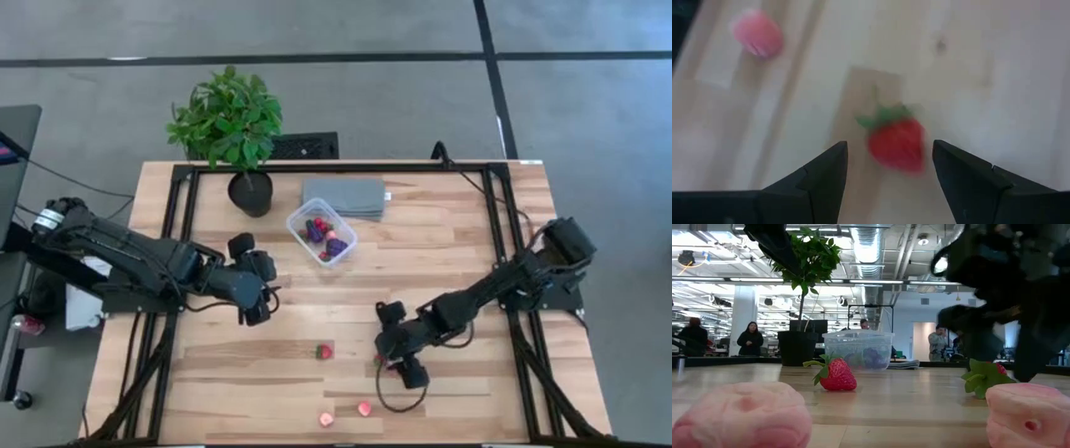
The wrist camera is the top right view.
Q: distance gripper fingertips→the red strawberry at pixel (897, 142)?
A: 0.010m.
